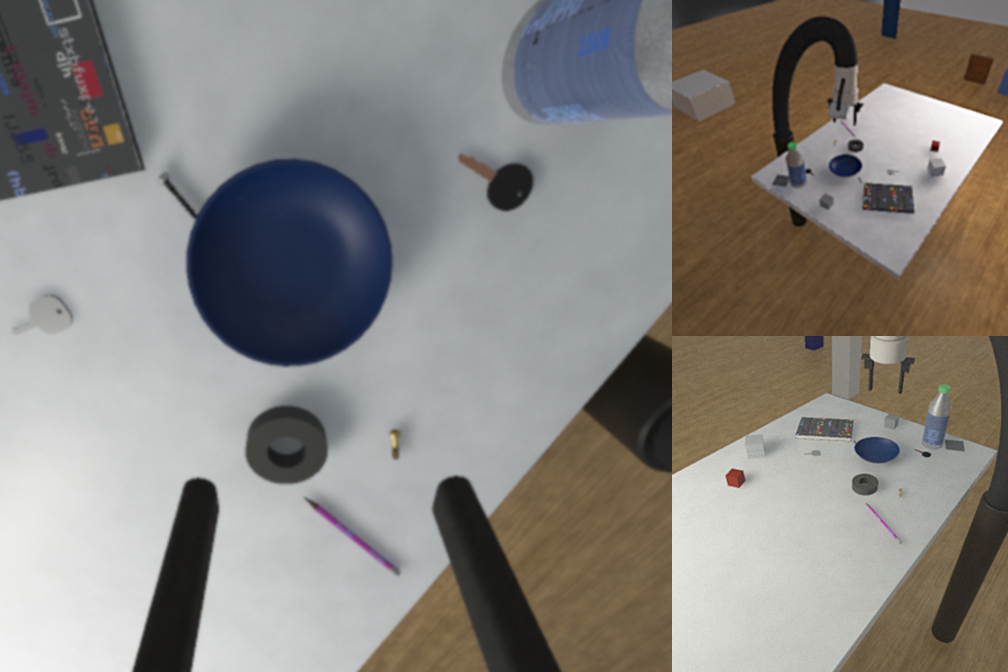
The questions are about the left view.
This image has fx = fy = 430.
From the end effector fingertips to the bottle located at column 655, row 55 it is 19cm.
